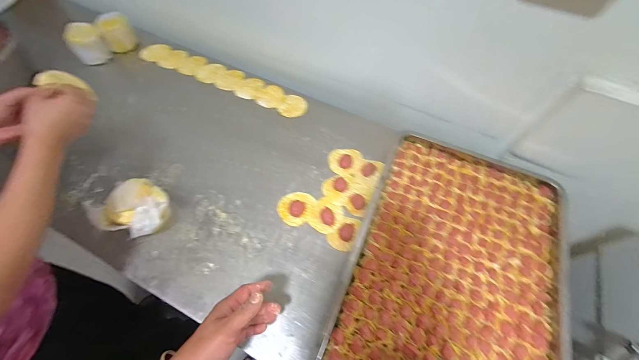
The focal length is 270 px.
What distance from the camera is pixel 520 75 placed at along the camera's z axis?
670 mm

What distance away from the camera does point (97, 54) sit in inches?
31.73

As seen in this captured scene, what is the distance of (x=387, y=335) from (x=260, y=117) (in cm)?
57.6

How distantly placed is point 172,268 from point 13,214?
0.848ft

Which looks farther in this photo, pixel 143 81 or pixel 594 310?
pixel 143 81

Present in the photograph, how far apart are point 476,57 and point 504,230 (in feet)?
1.55

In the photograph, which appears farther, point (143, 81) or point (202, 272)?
point (143, 81)

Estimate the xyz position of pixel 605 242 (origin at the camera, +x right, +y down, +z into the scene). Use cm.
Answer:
(66.1, 14.5, 62.7)

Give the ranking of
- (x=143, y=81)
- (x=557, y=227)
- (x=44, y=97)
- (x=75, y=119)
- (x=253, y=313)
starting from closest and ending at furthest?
1. (x=253, y=313)
2. (x=44, y=97)
3. (x=75, y=119)
4. (x=557, y=227)
5. (x=143, y=81)

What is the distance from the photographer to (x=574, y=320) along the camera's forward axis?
0.62m

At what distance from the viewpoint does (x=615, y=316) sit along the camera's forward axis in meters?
0.55

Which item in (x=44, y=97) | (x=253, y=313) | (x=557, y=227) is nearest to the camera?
(x=253, y=313)

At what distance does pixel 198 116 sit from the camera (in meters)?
0.69

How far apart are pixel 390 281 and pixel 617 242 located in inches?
21.09

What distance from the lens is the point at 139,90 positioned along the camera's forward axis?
2.662ft

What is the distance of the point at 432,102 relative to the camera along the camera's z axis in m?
0.85

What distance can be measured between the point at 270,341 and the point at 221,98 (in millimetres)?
609

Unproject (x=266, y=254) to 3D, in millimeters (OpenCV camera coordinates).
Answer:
(-110, 156, 567)

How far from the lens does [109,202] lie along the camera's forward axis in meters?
0.52

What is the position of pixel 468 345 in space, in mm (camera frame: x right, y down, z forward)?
(258, 288, 470)

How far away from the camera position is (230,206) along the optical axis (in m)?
0.61

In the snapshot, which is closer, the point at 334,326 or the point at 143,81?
the point at 334,326

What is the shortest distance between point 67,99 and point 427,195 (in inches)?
27.12
